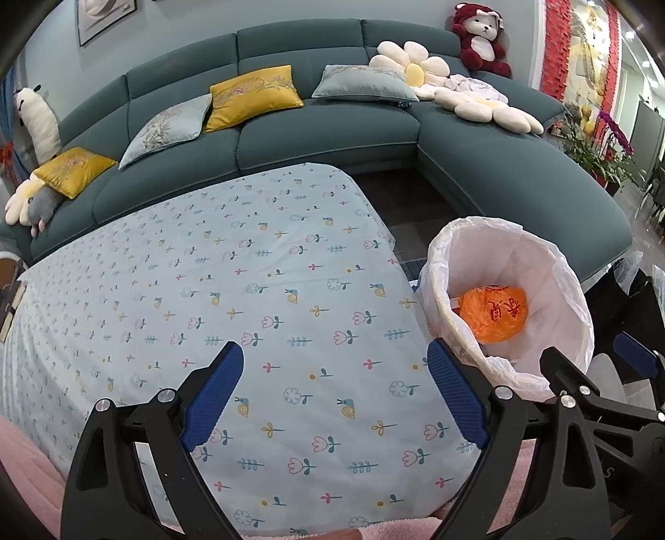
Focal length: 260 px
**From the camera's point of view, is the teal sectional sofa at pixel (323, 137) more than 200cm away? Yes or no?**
No

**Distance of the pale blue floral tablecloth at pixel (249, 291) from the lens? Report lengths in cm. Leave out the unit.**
29.7

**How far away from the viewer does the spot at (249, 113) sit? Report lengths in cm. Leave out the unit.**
87.2

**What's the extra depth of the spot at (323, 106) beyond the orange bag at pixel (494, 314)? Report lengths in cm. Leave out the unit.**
54.1

